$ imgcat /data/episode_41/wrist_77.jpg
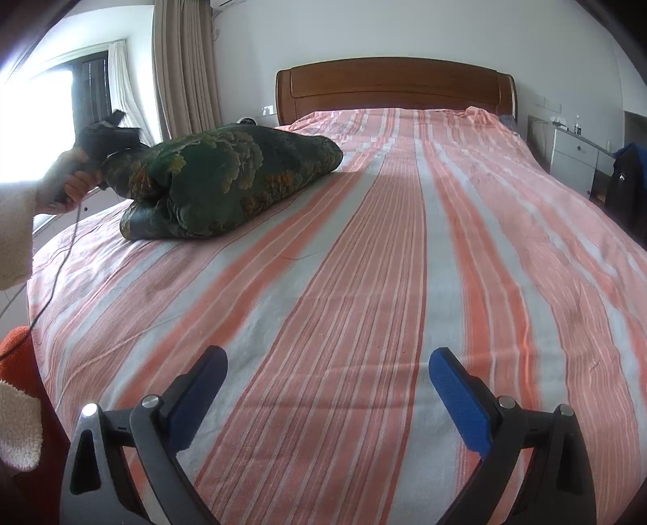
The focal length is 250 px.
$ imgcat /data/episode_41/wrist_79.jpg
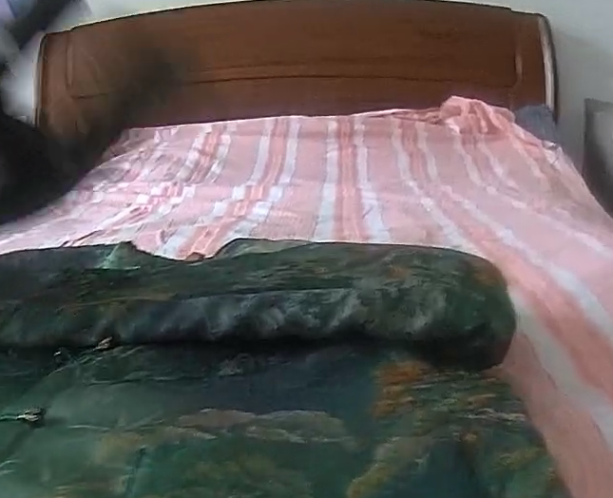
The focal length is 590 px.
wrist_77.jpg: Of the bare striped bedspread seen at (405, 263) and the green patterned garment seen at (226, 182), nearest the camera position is the bare striped bedspread.
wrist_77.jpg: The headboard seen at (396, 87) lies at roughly 126 cm from the camera.
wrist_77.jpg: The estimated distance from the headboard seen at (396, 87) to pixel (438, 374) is 181 cm.
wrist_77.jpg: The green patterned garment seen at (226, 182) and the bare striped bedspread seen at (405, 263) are 21 cm apart.
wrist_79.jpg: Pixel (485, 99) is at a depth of 180 cm.
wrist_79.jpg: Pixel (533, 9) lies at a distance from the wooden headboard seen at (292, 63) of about 87 cm.
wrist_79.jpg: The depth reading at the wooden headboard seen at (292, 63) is 187 cm.
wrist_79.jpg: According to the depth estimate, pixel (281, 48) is 187 cm from the camera.
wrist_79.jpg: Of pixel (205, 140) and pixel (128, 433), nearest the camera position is pixel (128, 433).
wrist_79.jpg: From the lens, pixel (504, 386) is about 28 cm away.
